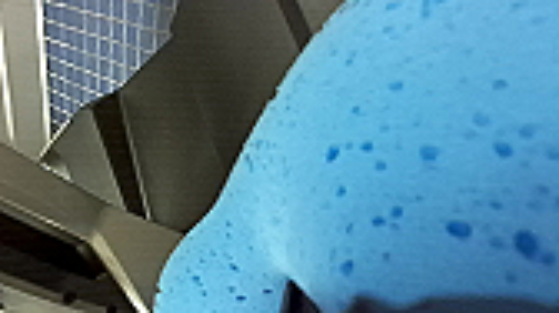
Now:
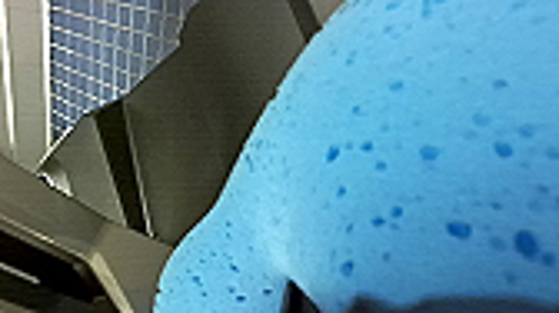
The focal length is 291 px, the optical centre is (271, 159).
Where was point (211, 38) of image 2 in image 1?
[202, 31]
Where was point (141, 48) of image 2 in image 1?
[135, 40]
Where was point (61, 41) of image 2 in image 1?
[54, 35]
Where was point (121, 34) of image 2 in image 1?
[115, 27]
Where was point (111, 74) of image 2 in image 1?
[107, 68]
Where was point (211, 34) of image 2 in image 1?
[202, 28]
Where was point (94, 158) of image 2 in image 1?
[93, 150]
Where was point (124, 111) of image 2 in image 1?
[121, 104]
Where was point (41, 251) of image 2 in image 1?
[46, 234]
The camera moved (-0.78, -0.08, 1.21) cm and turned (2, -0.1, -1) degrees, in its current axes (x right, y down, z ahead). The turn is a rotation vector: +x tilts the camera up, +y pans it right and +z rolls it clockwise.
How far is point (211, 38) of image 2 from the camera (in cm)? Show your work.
Match in image 1: (202, 31)
Lens distortion: small
Without the rotation = (202, 31) rotated by (-2, 0.1, 1) degrees = (206, 42)
Disparity in x = 206 - 211 = -5 px, too small to triangulate
Depth by eye ≈ 27.6 cm
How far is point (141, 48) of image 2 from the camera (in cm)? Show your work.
Match in image 1: (135, 40)
Lens distortion: small
Without the rotation = (135, 40) rotated by (-2, 0.1, 1) degrees = (139, 49)
Disparity in x = 139 - 141 = -2 px, too small to triangulate
Depth by eye ≈ 66.8 cm
